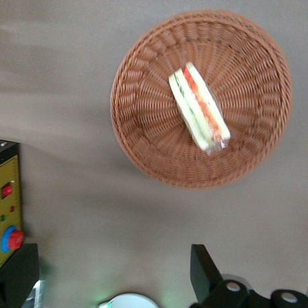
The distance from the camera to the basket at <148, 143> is 50.7 centimeters.
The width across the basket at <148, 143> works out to 28.8 centimeters.
